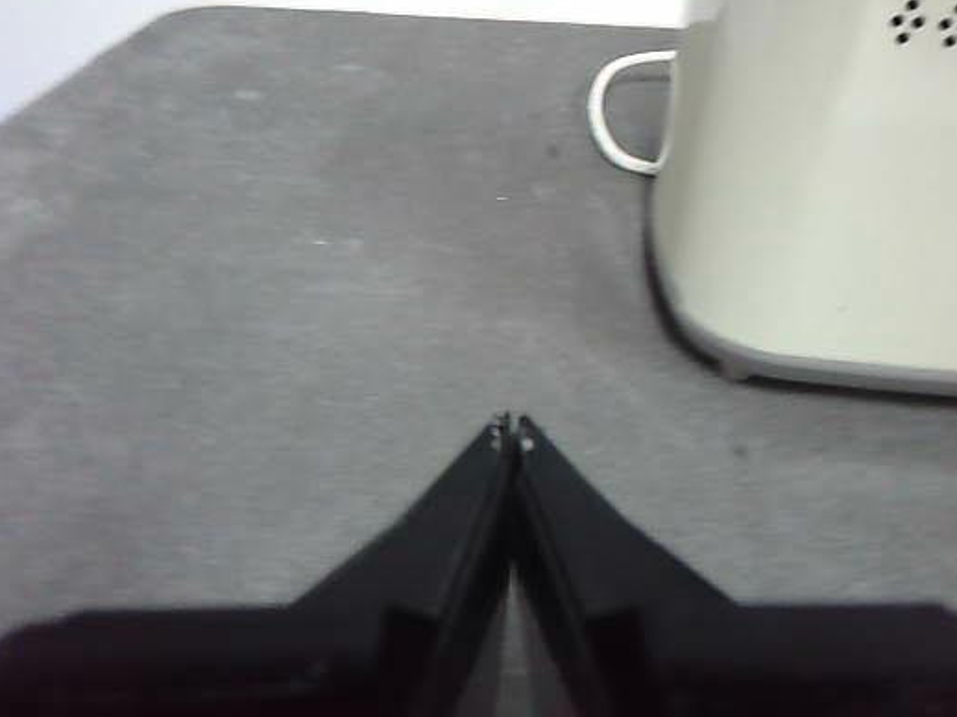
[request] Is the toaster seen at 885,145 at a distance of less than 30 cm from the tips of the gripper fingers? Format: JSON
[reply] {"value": true}
